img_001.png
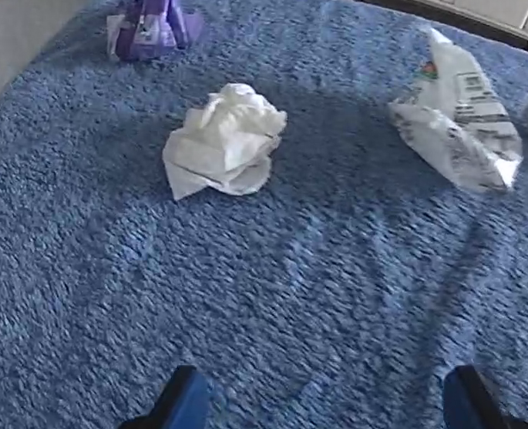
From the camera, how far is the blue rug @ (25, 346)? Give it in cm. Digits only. 16.4
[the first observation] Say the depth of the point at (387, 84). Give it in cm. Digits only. 32.2
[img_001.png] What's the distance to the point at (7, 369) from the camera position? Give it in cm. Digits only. 15.6
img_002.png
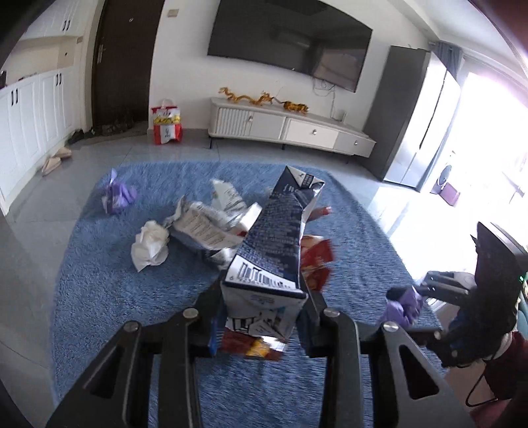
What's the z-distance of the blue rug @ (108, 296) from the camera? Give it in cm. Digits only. 18.7
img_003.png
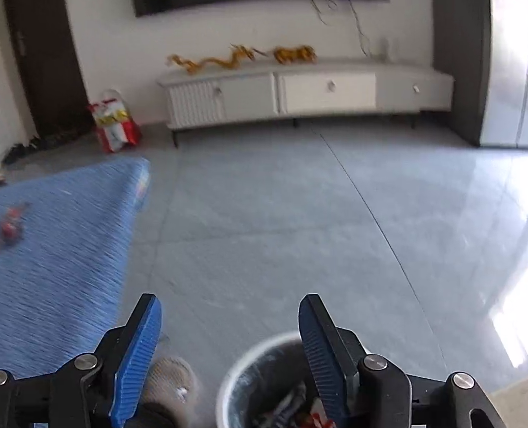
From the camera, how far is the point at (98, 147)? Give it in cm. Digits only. 194.1
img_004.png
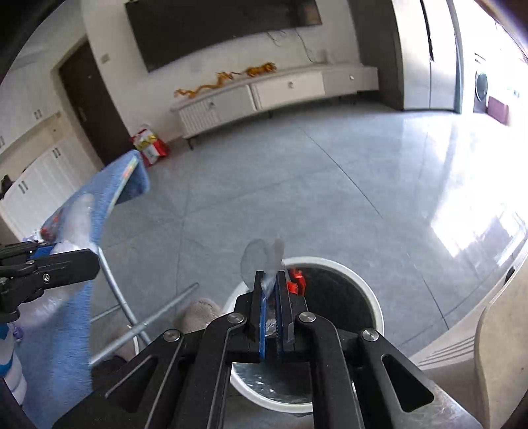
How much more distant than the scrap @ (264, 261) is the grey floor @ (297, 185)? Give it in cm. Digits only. 74.2
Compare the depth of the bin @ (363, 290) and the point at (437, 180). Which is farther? point at (437, 180)
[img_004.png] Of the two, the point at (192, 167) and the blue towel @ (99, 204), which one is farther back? point at (192, 167)
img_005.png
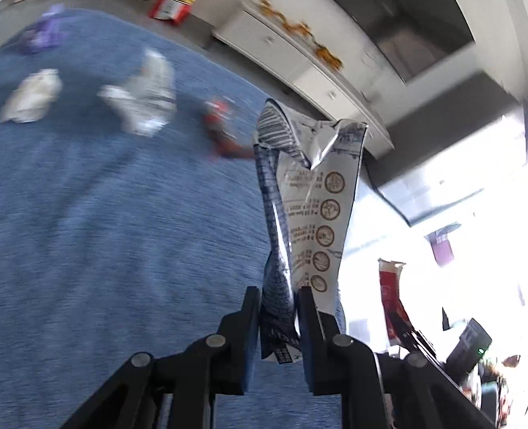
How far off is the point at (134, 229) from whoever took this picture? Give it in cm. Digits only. 18.9
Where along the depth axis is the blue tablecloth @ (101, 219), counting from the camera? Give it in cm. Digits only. 17.2
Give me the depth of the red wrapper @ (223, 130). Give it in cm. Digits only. 29.6
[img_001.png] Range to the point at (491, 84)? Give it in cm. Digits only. 35.3
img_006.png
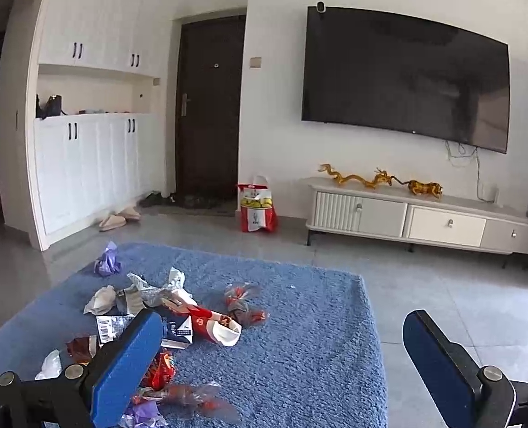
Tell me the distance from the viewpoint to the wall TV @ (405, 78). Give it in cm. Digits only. 157.2
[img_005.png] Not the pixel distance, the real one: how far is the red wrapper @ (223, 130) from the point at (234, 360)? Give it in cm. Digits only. 27.5
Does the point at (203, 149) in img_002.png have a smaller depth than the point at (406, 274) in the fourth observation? no
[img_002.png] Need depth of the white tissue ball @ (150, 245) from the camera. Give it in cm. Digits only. 23.9
